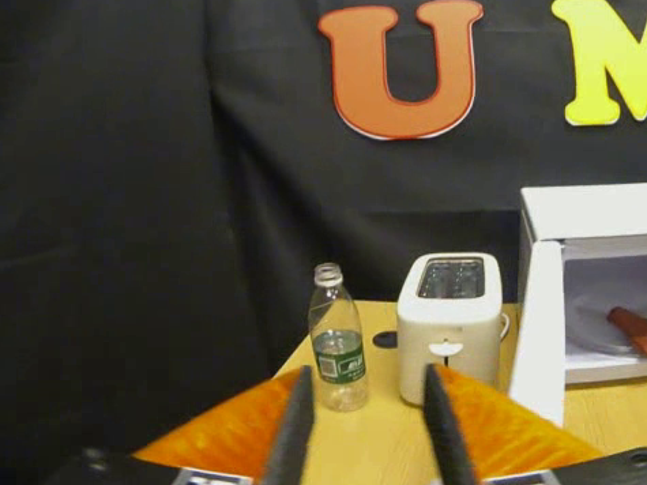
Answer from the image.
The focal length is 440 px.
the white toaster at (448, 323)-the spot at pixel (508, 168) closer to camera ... white toaster at (448, 323)
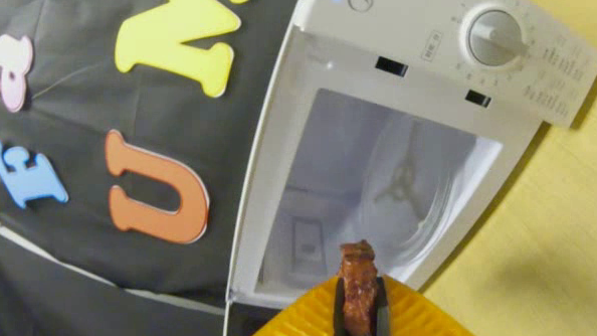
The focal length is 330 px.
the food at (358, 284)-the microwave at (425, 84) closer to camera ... food
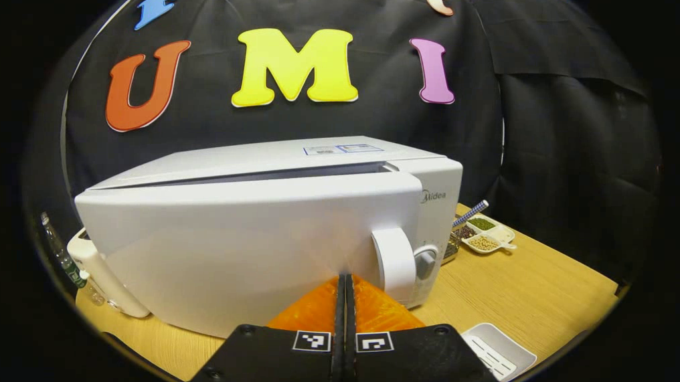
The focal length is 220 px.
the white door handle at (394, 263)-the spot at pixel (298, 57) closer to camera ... white door handle at (394, 263)
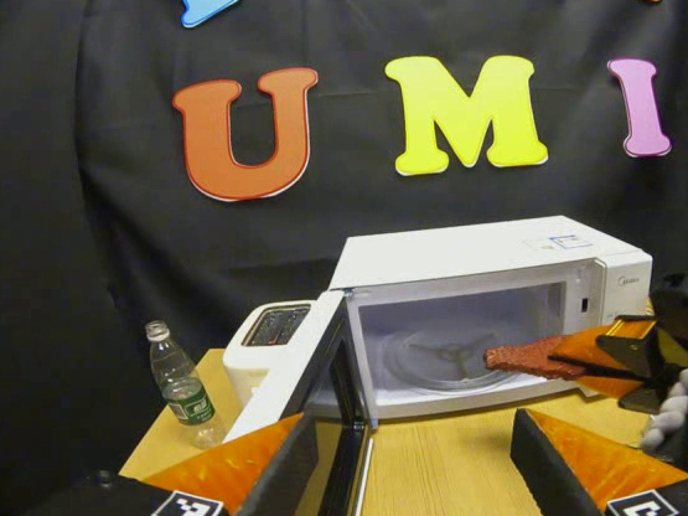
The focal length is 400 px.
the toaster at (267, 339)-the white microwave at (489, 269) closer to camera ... white microwave
